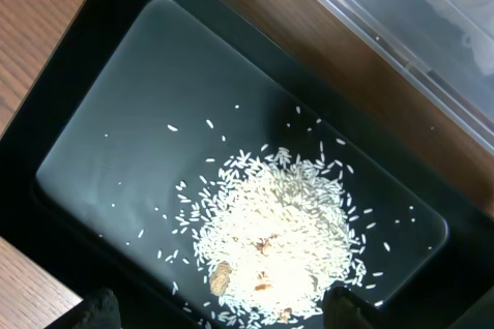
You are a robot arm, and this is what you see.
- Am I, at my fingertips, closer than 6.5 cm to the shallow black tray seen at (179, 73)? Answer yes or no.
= No.
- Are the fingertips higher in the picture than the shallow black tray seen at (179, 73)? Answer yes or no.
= No.
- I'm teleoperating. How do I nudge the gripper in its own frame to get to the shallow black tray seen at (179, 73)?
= Left by 2.4 cm, up by 4.3 cm, forward by 15.4 cm.
